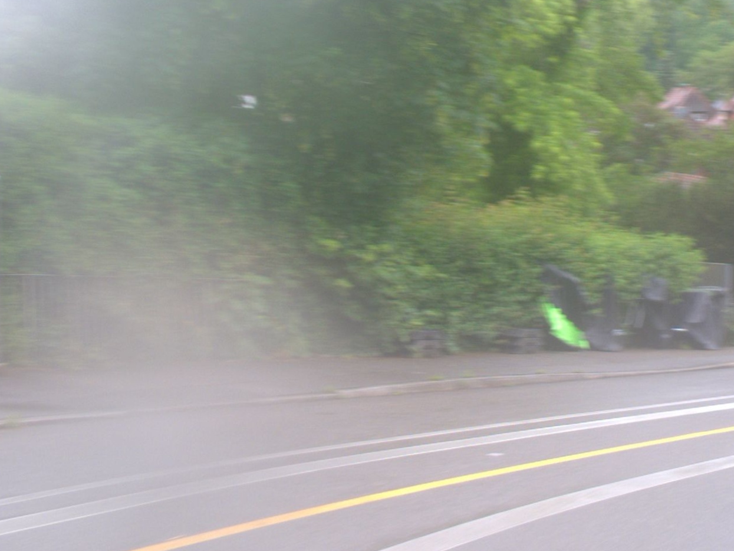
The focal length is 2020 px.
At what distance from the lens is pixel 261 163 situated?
21503mm

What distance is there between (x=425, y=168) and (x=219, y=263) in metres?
3.73

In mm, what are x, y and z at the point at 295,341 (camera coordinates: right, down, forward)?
(-783, 713, 22106)

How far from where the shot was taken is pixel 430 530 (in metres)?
10.3

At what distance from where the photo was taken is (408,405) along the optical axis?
57.6ft

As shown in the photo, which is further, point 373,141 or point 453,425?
point 373,141

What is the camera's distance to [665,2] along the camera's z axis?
3720cm

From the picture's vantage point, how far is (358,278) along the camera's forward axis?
2277 centimetres

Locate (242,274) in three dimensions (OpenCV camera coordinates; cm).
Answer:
(-131, -1, 2120)

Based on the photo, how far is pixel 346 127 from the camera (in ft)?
73.3

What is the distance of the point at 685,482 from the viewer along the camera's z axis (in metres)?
12.5

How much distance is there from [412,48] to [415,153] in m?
1.86

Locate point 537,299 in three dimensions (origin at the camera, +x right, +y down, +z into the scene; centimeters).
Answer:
(232, 33, 2742)

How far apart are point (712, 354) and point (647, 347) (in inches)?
36.5

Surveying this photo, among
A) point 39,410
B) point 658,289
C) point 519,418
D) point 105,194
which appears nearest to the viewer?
point 39,410

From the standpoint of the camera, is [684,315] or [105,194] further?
[684,315]

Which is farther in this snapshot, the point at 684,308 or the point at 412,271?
the point at 684,308

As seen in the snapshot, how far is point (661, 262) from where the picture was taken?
102ft

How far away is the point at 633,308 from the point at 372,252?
26.3 feet

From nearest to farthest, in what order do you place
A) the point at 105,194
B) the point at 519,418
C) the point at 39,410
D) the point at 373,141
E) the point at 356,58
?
the point at 39,410
the point at 519,418
the point at 105,194
the point at 356,58
the point at 373,141

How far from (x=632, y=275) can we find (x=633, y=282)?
3.6 inches

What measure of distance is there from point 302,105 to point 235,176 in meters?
1.69

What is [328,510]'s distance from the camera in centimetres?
1065
